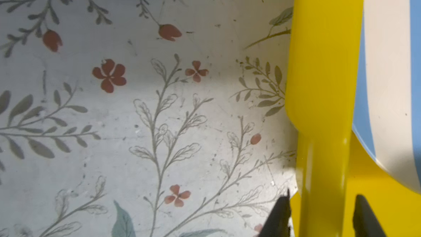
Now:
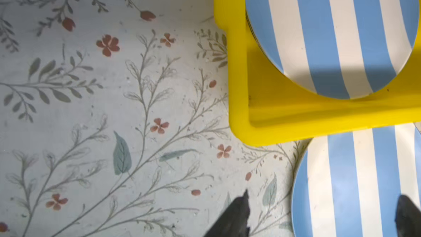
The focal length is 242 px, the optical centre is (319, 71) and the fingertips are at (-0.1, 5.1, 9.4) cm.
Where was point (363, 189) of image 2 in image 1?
out of view
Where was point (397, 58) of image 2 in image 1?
out of view
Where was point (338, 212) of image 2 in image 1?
out of view
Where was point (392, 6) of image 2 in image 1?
out of view
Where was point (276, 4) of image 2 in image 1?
[376, 33]
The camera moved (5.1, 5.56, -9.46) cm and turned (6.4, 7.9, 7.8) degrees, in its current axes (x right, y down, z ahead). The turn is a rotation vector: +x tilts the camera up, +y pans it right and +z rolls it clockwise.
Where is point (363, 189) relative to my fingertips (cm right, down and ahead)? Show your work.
In image 1: out of view, so can't triangulate
Depth by eye ≈ 29.6 cm
Right of the camera ≈ 5.4 cm
Down from the camera ≈ 13.5 cm
From the fingertips = (right, down, depth) − fingertips = (5.4, 13.5, 29.6) − (-0.1, 5.1, 9.4) = (5.5, 8.4, 20.2) cm
Would the fingertips close on that exact spot? no
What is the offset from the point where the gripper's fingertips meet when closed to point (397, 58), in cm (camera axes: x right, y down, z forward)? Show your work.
In image 1: out of view, so can't triangulate
Depth by eye ≈ 27.6 cm
Right of the camera = (x − centre x) × depth ÷ focal length = (397 − 319) × 27.6 ÷ 242 = 8.9 cm
Down from the camera = (y − centre y) × depth ÷ focal length = (58 − 71) × 27.6 ÷ 242 = -1.5 cm
From the fingertips = (right, down, depth) − fingertips = (8.9, -1.5, 27.6) − (-0.1, 5.1, 9.4) = (9.0, -6.6, 18.2) cm
Would the fingertips close on that exact spot? no
